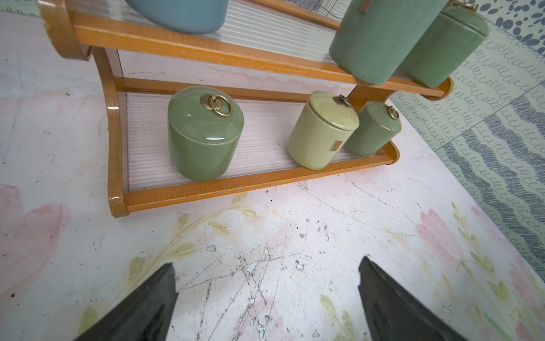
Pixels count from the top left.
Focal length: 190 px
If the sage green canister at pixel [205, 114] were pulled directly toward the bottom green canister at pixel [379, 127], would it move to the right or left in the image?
right

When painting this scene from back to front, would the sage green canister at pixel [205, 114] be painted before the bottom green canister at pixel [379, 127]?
no

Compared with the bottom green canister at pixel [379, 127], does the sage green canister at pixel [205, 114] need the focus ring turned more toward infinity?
no

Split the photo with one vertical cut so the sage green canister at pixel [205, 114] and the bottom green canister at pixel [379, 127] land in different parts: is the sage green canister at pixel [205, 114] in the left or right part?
left

